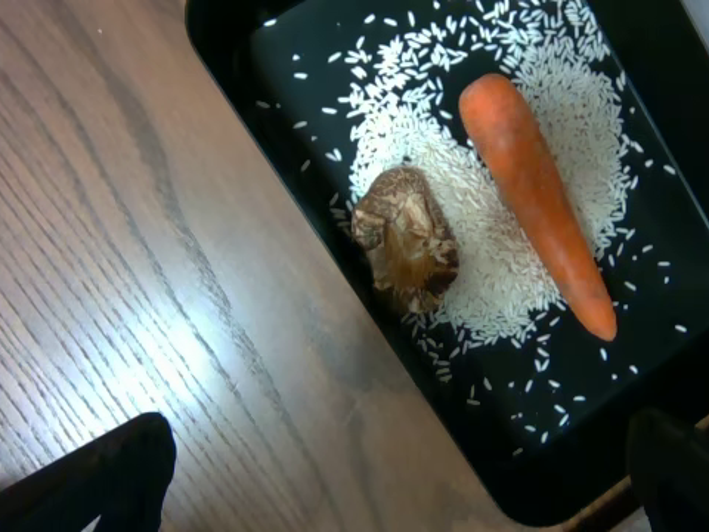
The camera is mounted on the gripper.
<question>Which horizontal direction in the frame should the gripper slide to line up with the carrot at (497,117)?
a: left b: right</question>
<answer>b</answer>
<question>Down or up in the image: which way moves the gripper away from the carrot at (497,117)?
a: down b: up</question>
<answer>a</answer>
